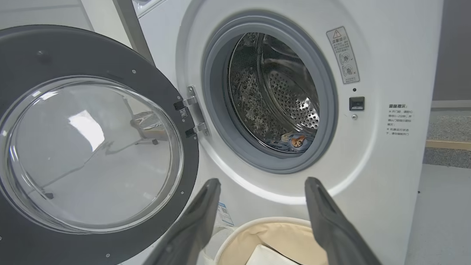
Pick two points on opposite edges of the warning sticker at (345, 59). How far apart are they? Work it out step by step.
Actual span ≈ 8.4 cm
Edges: (335, 29), (353, 82)
Span in pixels = √((353 - 335)² + (82 - 29)²) = 56 px
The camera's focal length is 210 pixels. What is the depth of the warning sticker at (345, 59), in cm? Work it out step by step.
Distance = focal length × actual span / span in pixels = 210 × 8.4 / 56 = 31.5 cm
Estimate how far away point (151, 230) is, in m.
0.526
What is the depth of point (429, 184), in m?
0.811
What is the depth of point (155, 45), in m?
0.530
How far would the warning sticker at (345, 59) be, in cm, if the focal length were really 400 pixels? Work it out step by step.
Distance = focal length × actual span / span in pixels = 400 × 8.4 / 56 = 60.0 cm
